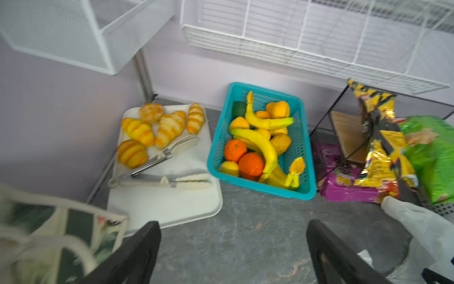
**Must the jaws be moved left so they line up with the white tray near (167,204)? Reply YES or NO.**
YES.

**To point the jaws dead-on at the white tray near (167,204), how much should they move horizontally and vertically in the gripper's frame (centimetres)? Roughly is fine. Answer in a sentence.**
It's 16 centimeters left and 23 centimeters down in the gripper's frame.

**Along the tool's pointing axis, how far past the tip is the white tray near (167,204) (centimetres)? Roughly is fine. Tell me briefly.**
Around 23 centimeters to go.

